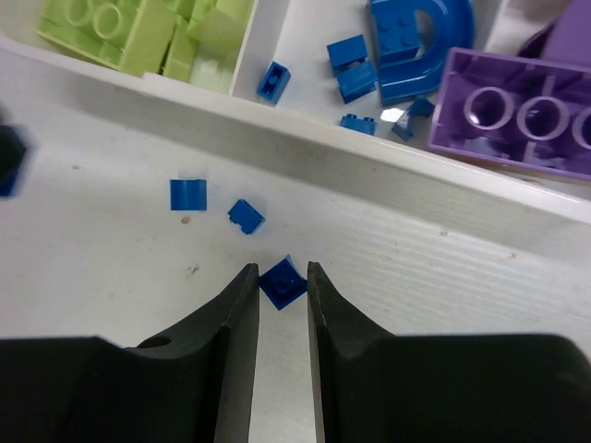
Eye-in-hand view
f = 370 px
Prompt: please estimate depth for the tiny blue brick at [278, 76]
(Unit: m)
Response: 0.169

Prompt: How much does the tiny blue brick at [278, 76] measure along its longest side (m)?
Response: 0.016

